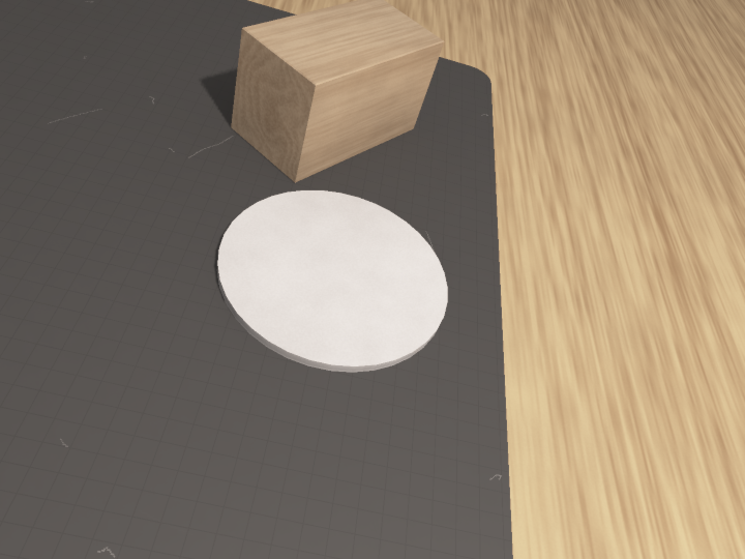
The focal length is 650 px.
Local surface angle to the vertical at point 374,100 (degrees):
0
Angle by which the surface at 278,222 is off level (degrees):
0
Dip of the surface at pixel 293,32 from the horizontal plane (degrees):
0
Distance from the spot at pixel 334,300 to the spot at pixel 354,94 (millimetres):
102
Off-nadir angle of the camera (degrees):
44
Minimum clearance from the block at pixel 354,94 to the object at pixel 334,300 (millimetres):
9
